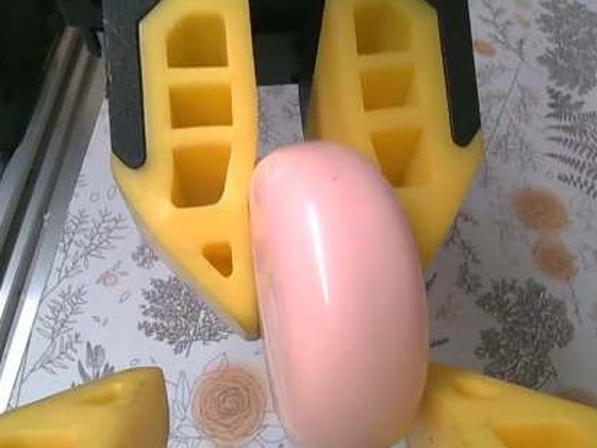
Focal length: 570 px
I'd like to know the distance between pixel (313,25) and pixel (578,19).
Options: 109.9 cm | 470.4 cm | 53.1 cm | 227.3 cm
-> 53.1 cm
Is pixel (184,196) nearer to the point the photo was taken from than pixel (126,268)?
Options: No | Yes
-> Yes
What is the depth value of pixel (212,255)?
Options: 5.3 cm | 17.8 cm | 9.7 cm | 2.9 cm
-> 9.7 cm
Using depth, how far is pixel (212,255) from pixel (184,196)?
Options: 1.3 cm | 2.6 cm
-> 1.3 cm
Is it pixel (578,19) or pixel (313,25) that's closer to the camera?
Options: pixel (578,19) | pixel (313,25)
-> pixel (313,25)
For pixel (536,93) and pixel (49,108), whose distance to the camera is larger?
Options: pixel (536,93) | pixel (49,108)
-> pixel (536,93)
Estimate how far pixel (49,108) lies from pixel (126,268) in the physical scene.
Options: 15.2 cm | 28.0 cm
-> 15.2 cm
